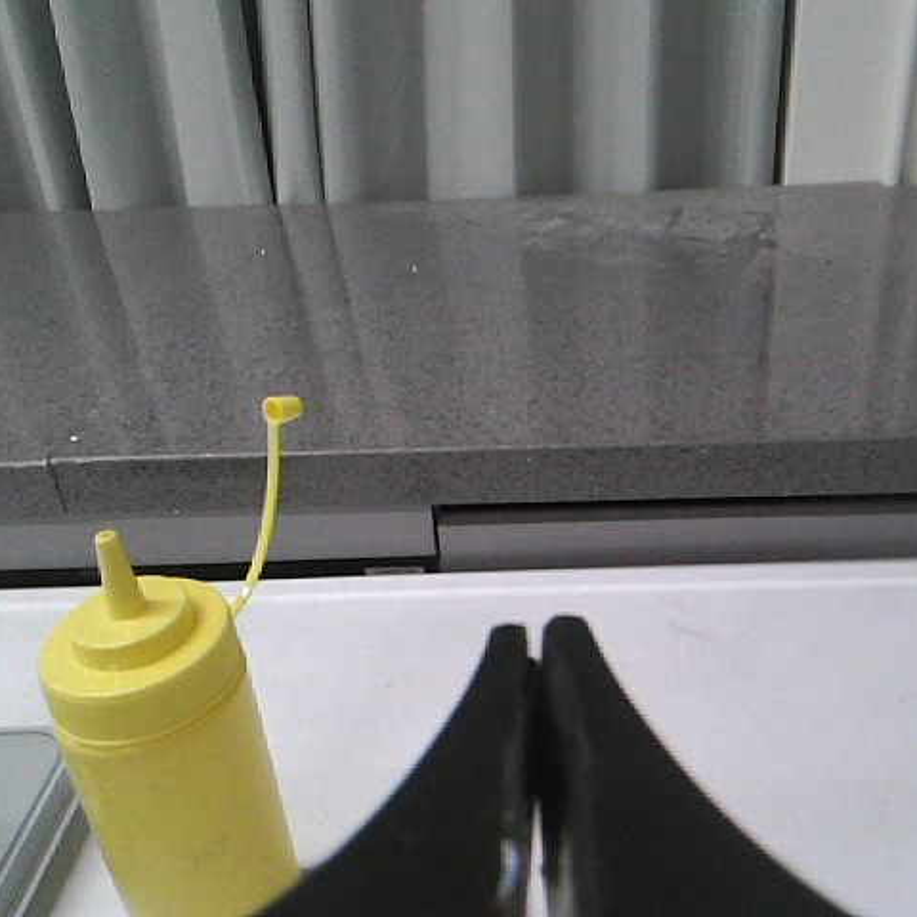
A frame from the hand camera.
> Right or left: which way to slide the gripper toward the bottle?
To grasp the bottle, the jaws have to slide left.
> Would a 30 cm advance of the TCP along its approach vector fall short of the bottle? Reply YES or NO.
NO
